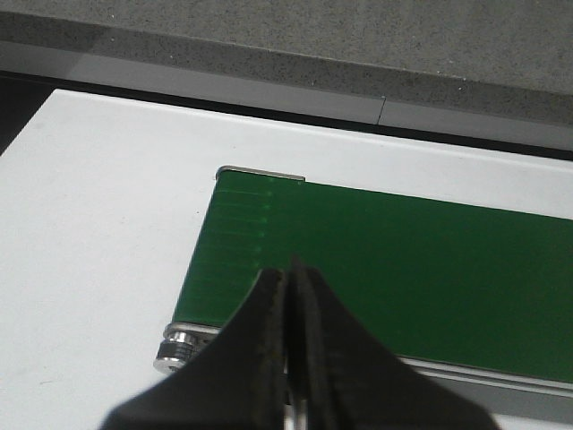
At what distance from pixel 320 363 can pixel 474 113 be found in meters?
0.514

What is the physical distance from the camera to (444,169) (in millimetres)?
528

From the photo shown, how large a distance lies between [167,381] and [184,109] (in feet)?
1.729

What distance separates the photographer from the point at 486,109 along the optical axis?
1.686 ft

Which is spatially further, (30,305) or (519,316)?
(30,305)

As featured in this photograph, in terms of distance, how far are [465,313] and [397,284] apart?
0.050 meters

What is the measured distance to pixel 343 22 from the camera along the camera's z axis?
55.2 cm

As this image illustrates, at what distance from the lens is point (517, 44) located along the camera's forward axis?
1.816 ft

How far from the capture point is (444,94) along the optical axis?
0.505 metres

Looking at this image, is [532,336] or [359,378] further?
[532,336]

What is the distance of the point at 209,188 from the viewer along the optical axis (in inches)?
18.64

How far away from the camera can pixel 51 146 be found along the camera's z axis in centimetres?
49.5

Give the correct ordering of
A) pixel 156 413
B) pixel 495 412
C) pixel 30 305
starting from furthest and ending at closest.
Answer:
pixel 30 305 → pixel 495 412 → pixel 156 413

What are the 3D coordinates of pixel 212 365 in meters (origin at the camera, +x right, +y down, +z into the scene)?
(-0.012, 0.027, 0.069)

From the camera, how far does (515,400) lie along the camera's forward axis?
0.318 meters

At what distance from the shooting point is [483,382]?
303 millimetres

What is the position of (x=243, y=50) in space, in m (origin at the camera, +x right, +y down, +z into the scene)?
(-0.049, -0.163, 0.496)

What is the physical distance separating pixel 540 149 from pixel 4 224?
612 millimetres

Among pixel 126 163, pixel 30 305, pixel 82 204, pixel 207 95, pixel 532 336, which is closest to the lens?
pixel 532 336

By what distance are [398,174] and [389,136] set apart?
6.8cm

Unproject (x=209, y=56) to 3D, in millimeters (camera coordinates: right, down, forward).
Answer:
(-90, -159, 509)

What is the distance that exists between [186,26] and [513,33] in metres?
0.413

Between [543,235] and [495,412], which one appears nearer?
[495,412]
